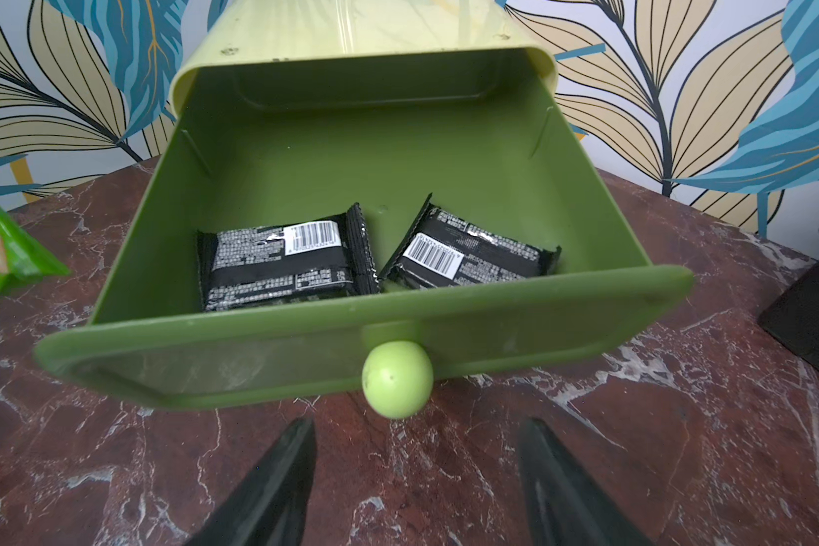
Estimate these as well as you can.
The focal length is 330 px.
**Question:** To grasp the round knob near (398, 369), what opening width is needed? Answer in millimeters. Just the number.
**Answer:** 22

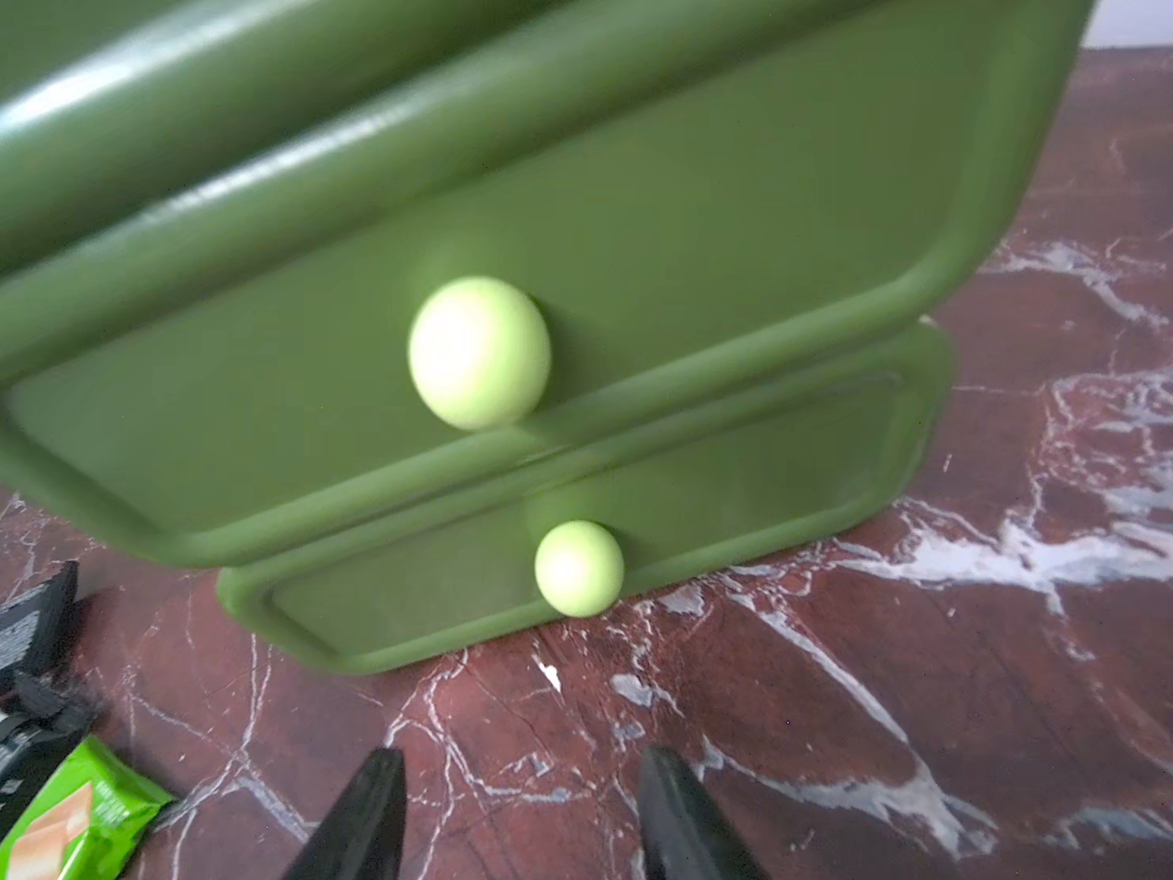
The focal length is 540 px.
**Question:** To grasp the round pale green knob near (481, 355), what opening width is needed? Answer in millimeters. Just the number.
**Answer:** 24

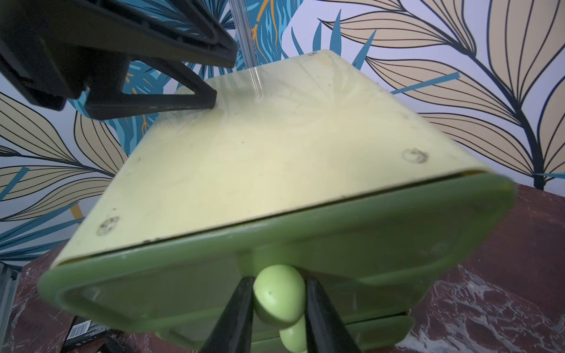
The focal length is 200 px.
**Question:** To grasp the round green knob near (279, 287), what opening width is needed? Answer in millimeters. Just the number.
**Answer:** 21

